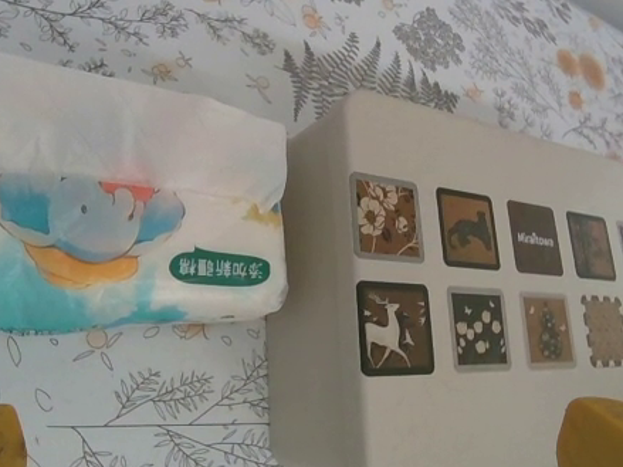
Q: Please report the distance between the lens and the tissue pack near 101,222. [mm]
A: 210 mm.
Q: Please report the distance between the lens and the point at 554,263. [mm]
A: 312 mm.
Q: Please report the distance between the lens and the point at 20,300. [mm]
A: 200 mm.
Q: Please report the distance between the lens and the point at 290,392. [mm]
A: 275 mm.
